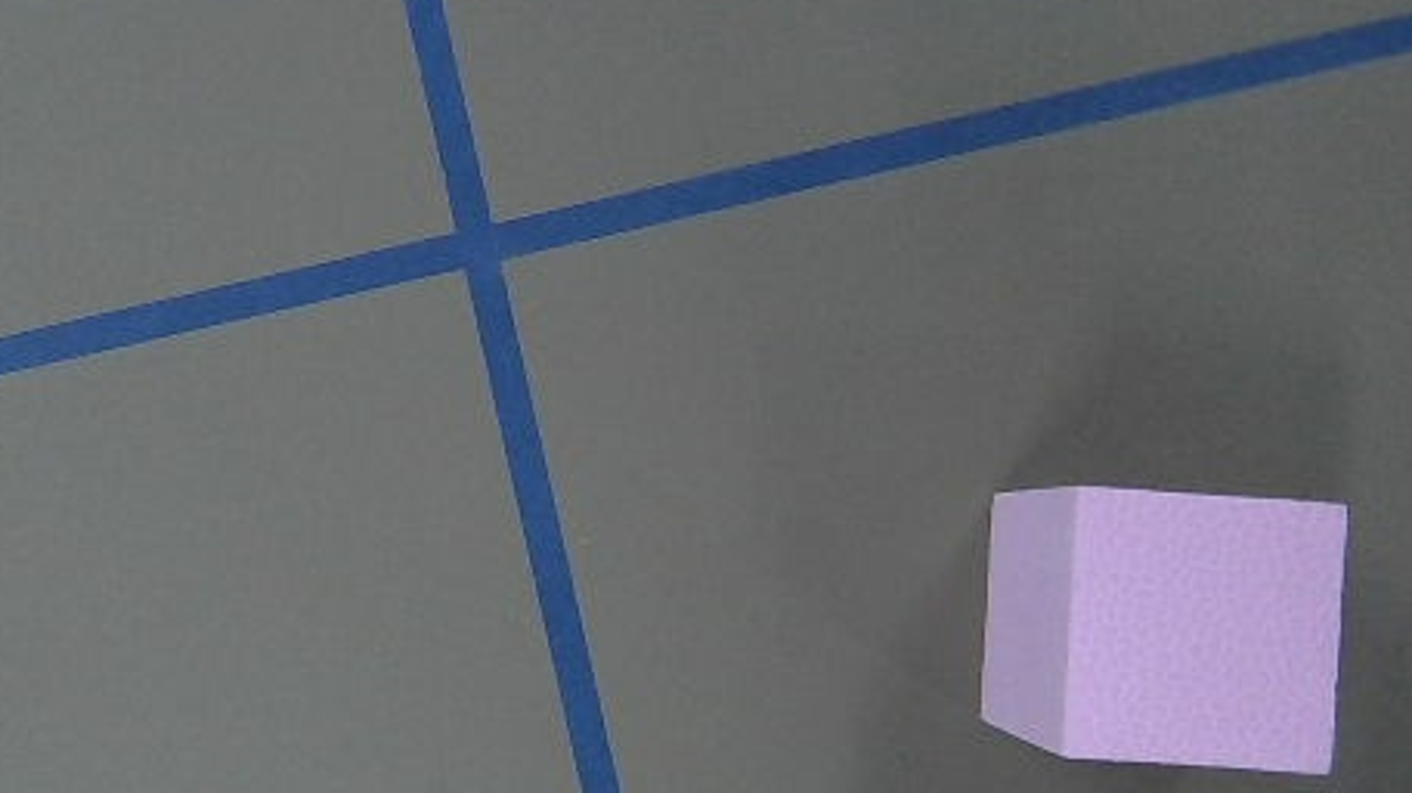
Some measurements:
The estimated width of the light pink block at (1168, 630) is 0.081 m.
